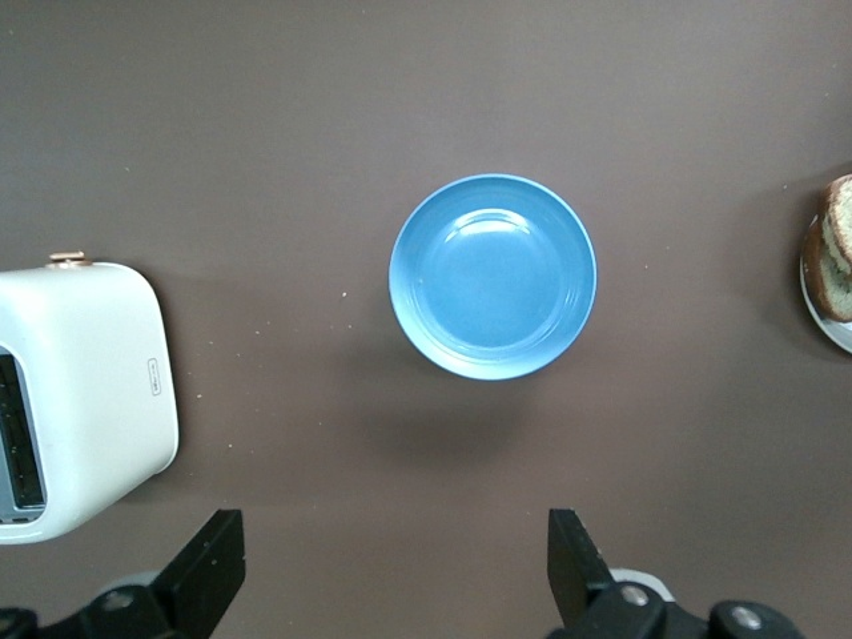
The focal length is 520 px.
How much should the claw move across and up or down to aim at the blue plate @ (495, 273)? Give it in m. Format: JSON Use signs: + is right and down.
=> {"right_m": 0.075, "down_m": -0.082}
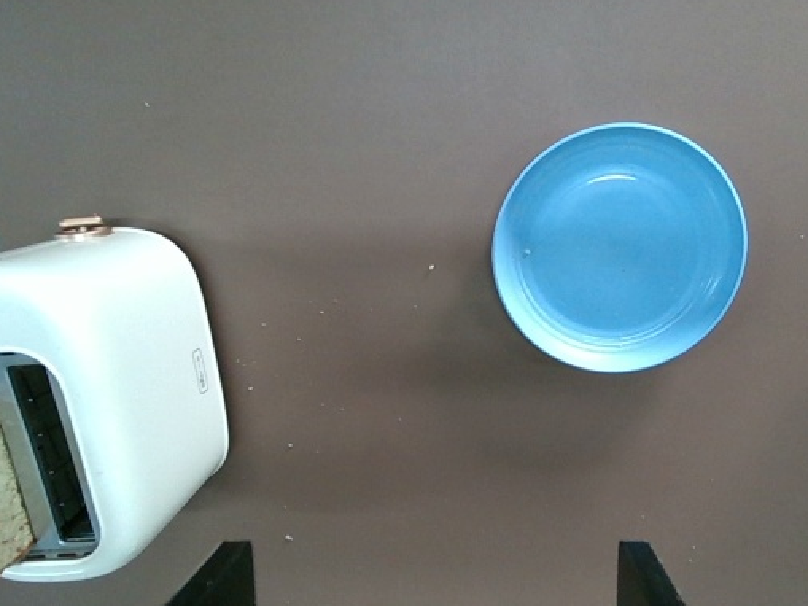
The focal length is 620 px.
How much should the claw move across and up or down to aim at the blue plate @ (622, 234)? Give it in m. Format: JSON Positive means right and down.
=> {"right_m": 0.126, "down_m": -0.101}
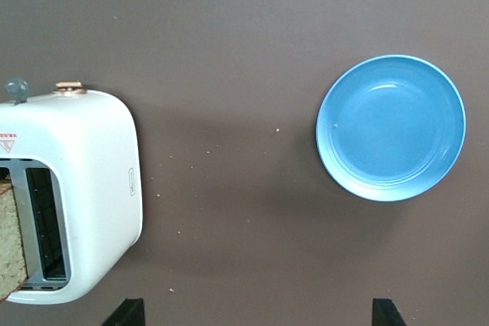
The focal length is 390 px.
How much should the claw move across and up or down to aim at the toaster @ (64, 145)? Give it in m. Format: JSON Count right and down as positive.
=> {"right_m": -0.208, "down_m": -0.058}
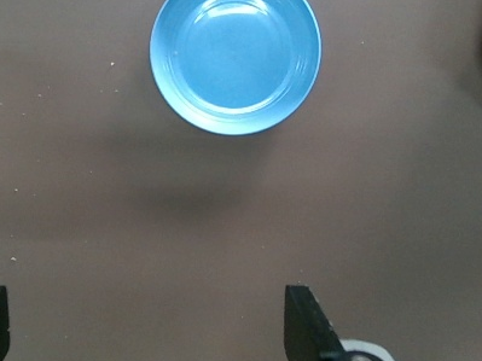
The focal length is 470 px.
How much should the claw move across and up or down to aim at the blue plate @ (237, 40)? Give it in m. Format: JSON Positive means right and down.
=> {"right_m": 0.081, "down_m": -0.120}
